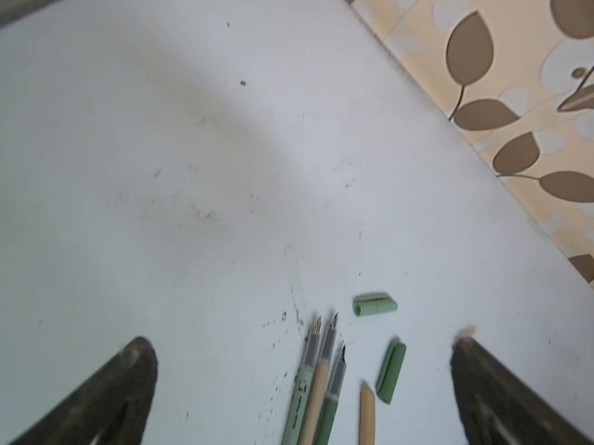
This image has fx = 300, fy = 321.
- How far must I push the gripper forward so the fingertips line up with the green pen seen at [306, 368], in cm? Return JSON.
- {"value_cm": 11.2}
